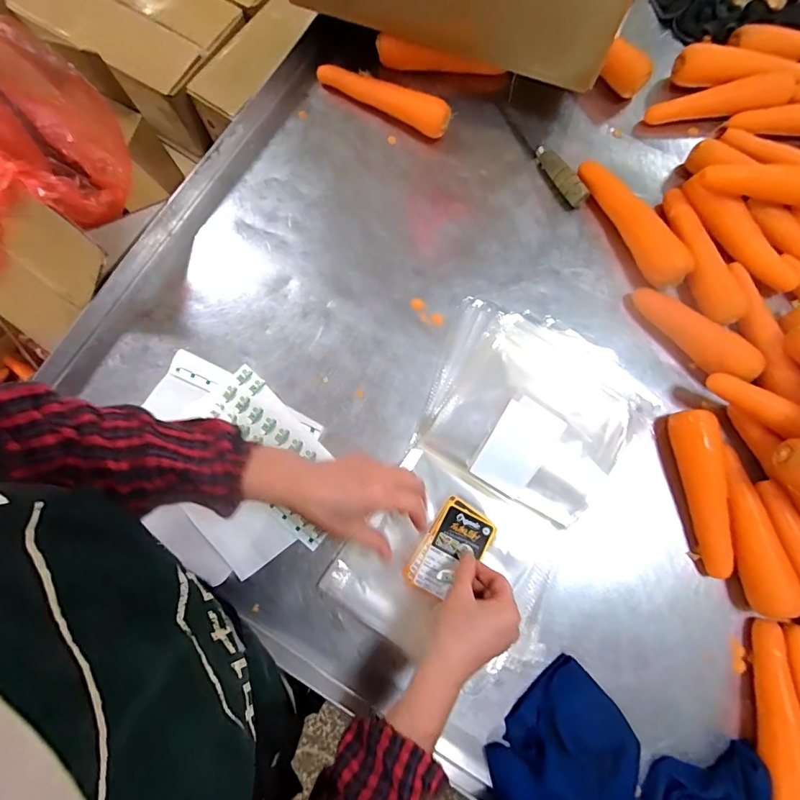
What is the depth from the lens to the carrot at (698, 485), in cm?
51.0
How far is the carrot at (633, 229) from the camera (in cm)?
57.7
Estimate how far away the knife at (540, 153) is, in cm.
60.6
